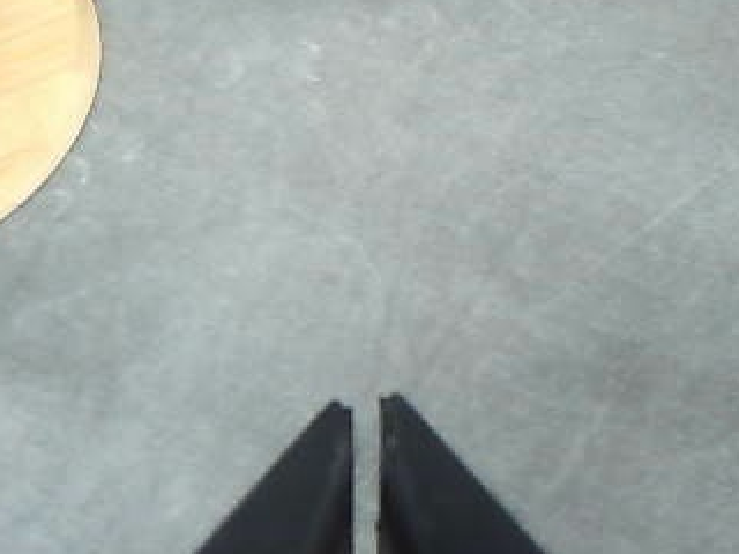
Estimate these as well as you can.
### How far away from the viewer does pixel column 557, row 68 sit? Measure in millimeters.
354 mm.

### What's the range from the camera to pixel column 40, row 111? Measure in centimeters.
34.1 cm.

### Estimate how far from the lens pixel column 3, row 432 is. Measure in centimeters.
31.1 cm.

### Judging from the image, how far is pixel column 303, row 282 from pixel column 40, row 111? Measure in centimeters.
10.5 cm.

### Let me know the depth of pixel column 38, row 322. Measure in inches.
12.8 in.

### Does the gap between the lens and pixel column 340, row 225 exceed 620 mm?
No.

